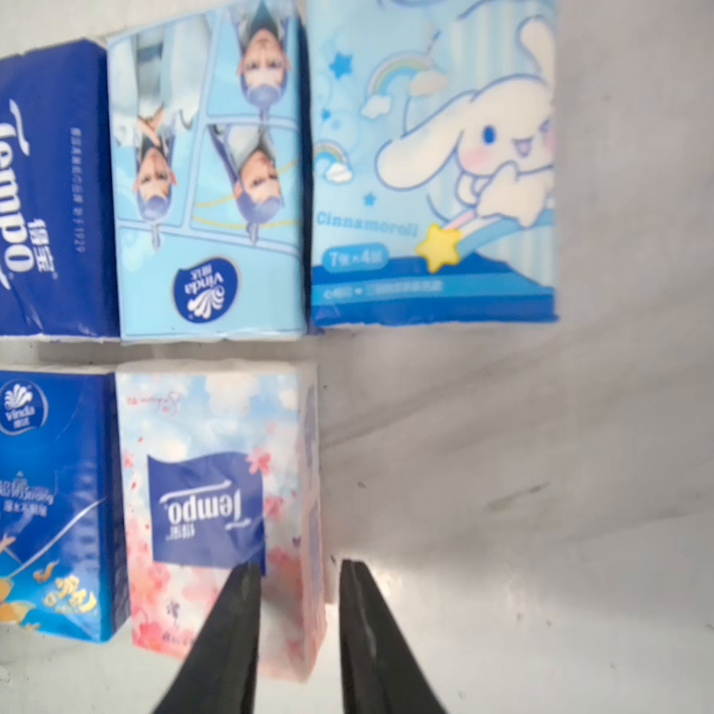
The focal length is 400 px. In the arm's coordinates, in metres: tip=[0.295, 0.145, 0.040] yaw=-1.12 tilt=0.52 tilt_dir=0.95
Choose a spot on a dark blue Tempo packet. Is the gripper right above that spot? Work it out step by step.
Dark blue Tempo packet: at (34, 191)
Where the gripper would land: (300, 583)
Offset right in the image ≈ -0.071 m
Offset up in the image ≈ 0.091 m
Image right, in the arm's axes = (cos(yaw), sin(yaw)) = (cos(-1.12), sin(-1.12)) = (0.436, -0.900)
Image up, in the arm's axes = (-sin(yaw), cos(yaw)) = (0.900, 0.436)
Move = offset right * image right + offset up * image up = -0.071 * (0.436, -0.900) + 0.091 * (0.900, 0.436) = (0.051, 0.104) m
Goal = tip + move = (0.295, 0.145) + (0.051, 0.104) = (0.346, 0.249) m
Distance to move = sqrt(0.051^2 + 0.104^2) = 0.116 m
Lined up (within 0.02 m)? 0.116 >= 0.02, so no
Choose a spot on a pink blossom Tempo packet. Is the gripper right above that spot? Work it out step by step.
Pink blossom Tempo packet: at (213, 493)
Where the gripper would land: (300, 583)
Offset right in the image ≈ -0.022 m
Offset up in the image ≈ 0.018 m
Image right, in the arm's axes = (cos(yaw), sin(yaw)) = (cos(-1.12), sin(-1.12)) = (0.436, -0.900)
Image up, in the arm's axes = (-sin(yaw), cos(yaw)) = (0.900, 0.436)
Move = offset right * image right + offset up * image up = -0.022 * (0.436, -0.900) + 0.018 * (0.900, 0.436) = (0.007, 0.028) m
Goal = tip + move = (0.295, 0.145) + (0.007, 0.028) = (0.302, 0.173) m
Distance to move = sqrt(0.007^2 + 0.028^2) = 0.029 m
Lined up (within 0.02 m)? 0.029 >= 0.02, so no
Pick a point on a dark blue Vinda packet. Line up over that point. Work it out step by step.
Dark blue Vinda packet: at (40, 493)
Where the gripper would land: (300, 583)
Offset right in the image ≈ -0.077 m
Offset up in the image ≈ 0.014 m
Image right, in the arm's axes = (cos(yaw), sin(yaw)) = (cos(-1.12), sin(-1.12)) = (0.436, -0.900)
Image up, in the arm's axes = (-sin(yaw), cos(yaw)) = (0.900, 0.436)
Move = offset right * image right + offset up * image up = -0.077 * (0.436, -0.900) + 0.014 * (0.900, 0.436) = (-0.021, 0.075) m
Goal = tip + move = (0.295, 0.145) + (-0.021, 0.075) = (0.274, 0.220) m
Distance to move = sqrt((-0.021)^2 + 0.075^2) = 0.078 m
Already lined up (within 0.02 m)? 0.078 >= 0.02, so no
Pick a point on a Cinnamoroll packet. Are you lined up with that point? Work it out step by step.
Cinnamoroll packet: at (429, 166)
Where the gripper would land: (300, 583)
Offset right in the image ≈ 0.029 m
Offset up in the image ≈ 0.087 m
Image right, in the arm's axes = (cos(yaw), sin(yaw)) = (cos(-1.12), sin(-1.12)) = (0.436, -0.900)
Image up, in the arm's axes = (-sin(yaw), cos(yaw)) = (0.900, 0.436)
Move = offset right * image right + offset up * image up = 0.029 * (0.436, -0.900) + 0.087 * (0.900, 0.436) = (0.091, 0.012) m
Goal = tip + move = (0.295, 0.145) + (0.091, 0.012) = (0.386, 0.157) m
Distance to move = sqrt(0.091^2 + 0.012^2) = 0.092 m
Lined up (within 0.02 m)? 0.092 >= 0.02, so no
